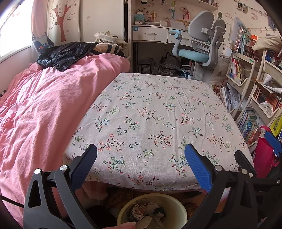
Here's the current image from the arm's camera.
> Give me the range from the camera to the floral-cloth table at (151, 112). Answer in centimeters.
31.1
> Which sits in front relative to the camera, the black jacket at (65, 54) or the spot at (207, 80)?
black jacket at (65, 54)
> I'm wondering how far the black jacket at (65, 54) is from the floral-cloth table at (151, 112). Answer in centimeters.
83.5
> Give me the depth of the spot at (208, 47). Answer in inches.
25.0
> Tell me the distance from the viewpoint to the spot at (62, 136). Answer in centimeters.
20.8
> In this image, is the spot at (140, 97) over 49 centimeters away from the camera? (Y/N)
N
